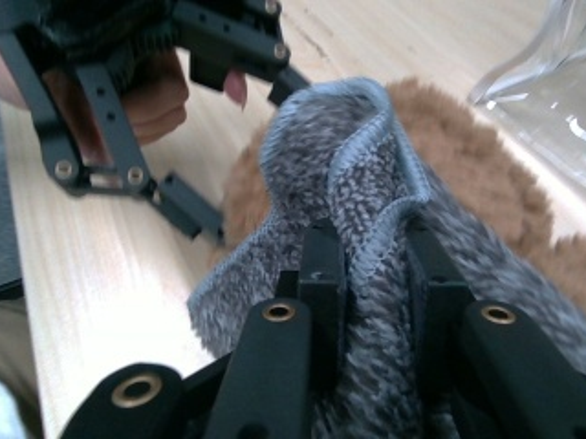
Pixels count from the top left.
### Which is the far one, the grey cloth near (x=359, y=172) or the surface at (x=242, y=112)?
surface at (x=242, y=112)

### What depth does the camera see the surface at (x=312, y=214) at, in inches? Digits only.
4.6

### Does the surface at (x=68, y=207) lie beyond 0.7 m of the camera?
no

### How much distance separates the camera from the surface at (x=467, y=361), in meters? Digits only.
0.062

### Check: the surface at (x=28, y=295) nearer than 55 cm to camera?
yes

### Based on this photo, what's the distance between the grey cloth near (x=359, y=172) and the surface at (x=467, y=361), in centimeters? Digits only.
5.1

